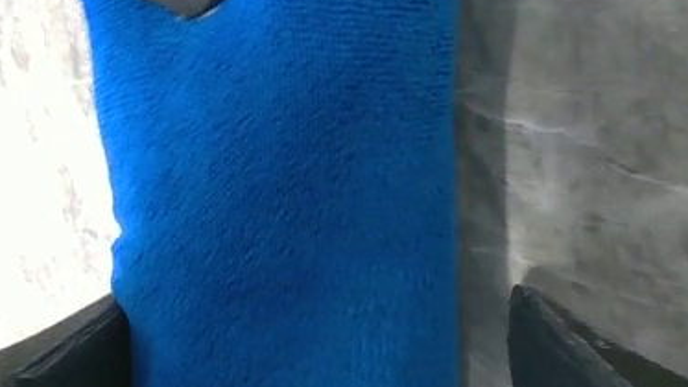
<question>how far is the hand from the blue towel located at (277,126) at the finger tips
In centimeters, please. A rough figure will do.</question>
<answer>5 cm away.</answer>
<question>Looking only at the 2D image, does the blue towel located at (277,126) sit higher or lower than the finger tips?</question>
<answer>In the 2D image, the blue towel located at (277,126) appears higher than the finger tips.</answer>
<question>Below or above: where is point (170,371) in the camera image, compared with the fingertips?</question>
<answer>Point (170,371) appears below the fingertips in the camera image.</answer>
